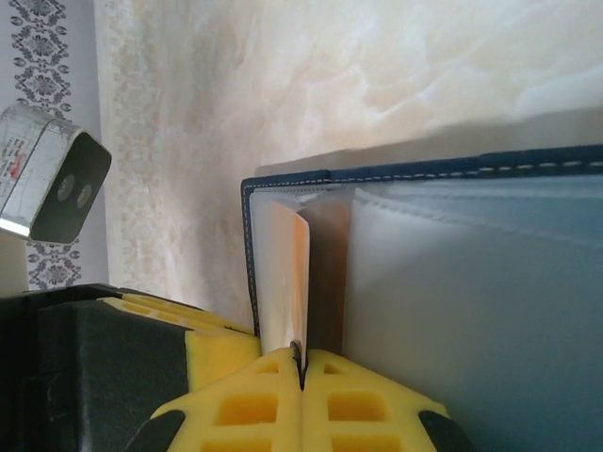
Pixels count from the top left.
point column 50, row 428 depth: 115 mm
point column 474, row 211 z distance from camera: 73 mm
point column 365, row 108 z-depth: 100 mm
